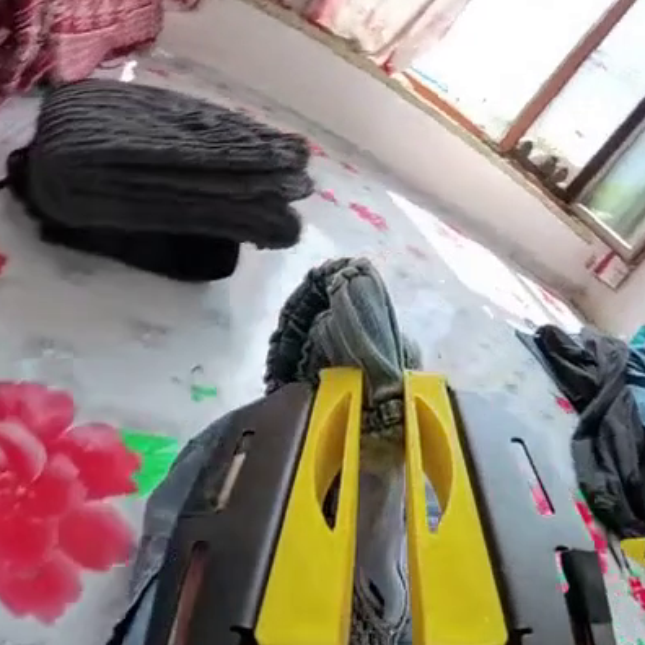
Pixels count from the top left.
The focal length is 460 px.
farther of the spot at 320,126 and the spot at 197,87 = spot at 320,126
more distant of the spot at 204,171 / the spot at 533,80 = spot at 533,80
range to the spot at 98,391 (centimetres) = 41
